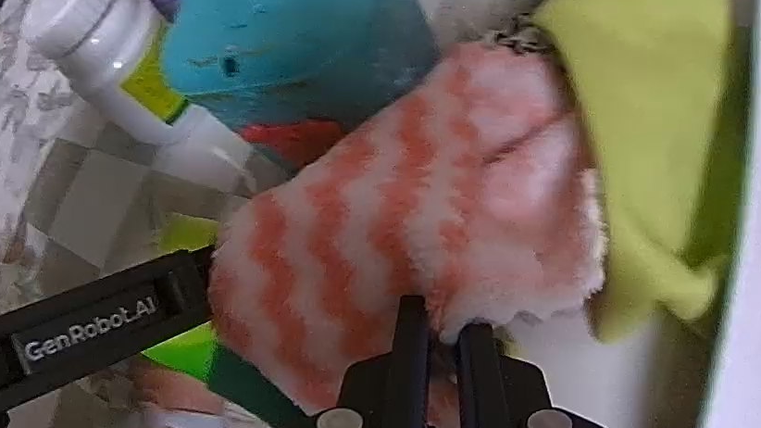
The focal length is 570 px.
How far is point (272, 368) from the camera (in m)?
0.136
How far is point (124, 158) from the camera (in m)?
0.295
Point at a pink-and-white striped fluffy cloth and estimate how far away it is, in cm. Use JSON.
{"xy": [463, 196], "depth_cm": 13.4}
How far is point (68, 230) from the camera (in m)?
0.285
